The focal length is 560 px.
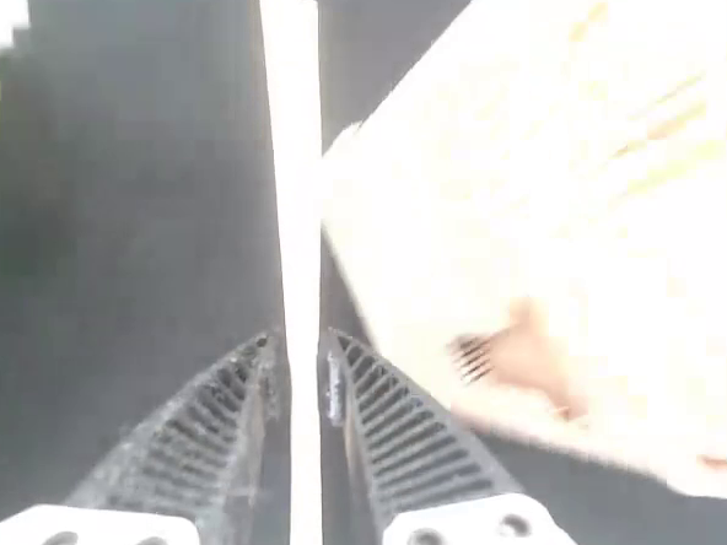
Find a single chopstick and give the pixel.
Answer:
(285, 167)

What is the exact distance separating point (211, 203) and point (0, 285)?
9.2 centimetres

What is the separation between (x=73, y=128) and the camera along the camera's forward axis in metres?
0.236

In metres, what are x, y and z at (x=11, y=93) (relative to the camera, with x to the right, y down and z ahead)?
(-0.147, -0.075, 0.228)

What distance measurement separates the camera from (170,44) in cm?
25.2

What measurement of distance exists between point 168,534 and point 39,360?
186 mm

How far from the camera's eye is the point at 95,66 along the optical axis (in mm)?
240

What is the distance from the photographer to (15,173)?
8.95 inches

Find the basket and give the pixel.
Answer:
(537, 228)

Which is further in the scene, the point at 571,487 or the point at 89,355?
the point at 571,487

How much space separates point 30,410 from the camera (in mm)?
223

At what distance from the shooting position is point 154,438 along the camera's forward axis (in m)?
0.092

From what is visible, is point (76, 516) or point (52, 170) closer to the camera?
point (76, 516)

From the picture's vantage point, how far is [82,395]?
0.230m

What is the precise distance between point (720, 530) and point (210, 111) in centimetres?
37.7

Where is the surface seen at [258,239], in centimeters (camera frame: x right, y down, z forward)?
(-4.9, -1.5, 26.0)

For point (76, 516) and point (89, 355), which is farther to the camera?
point (89, 355)

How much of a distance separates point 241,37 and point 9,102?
105 millimetres

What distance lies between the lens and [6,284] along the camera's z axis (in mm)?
224
